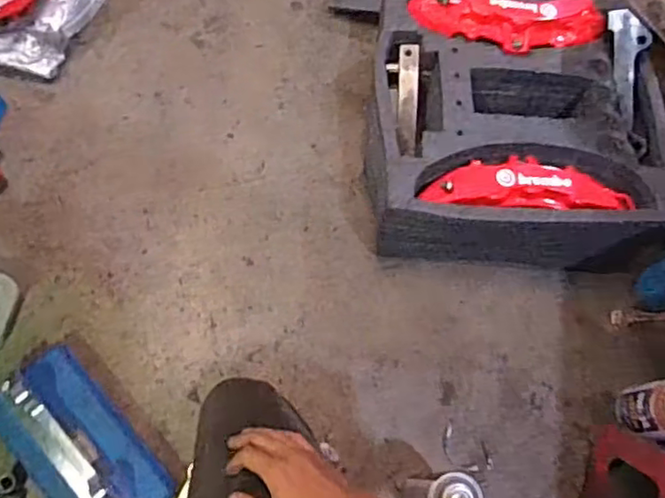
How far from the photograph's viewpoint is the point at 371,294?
0.981 metres

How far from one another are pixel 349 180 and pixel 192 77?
32.6 cm

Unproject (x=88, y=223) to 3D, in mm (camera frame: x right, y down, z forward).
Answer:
(-378, -40, 982)

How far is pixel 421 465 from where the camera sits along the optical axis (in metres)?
0.918

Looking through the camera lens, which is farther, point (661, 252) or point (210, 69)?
point (210, 69)

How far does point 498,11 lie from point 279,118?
38.6cm

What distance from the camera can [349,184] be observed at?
41.09 inches

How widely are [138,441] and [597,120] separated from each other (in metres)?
0.786

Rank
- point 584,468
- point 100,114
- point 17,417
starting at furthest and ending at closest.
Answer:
point 100,114
point 584,468
point 17,417

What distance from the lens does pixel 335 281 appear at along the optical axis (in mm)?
984

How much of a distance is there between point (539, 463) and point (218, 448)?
0.476m

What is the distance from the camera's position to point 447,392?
0.959 metres

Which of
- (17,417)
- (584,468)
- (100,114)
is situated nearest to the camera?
(17,417)

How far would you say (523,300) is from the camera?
1001mm

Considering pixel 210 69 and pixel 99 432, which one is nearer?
pixel 99 432

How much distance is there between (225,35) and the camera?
110.8cm

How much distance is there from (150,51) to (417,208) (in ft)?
1.868

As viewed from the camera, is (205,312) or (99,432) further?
(205,312)

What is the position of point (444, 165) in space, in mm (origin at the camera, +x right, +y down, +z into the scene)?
(160, -120, 918)

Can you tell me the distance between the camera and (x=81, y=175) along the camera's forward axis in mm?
1010

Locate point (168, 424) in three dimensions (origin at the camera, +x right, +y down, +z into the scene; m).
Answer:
(-0.229, 0.244, 0.899)

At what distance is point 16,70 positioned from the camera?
102.3 centimetres

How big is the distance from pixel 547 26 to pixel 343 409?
660 millimetres
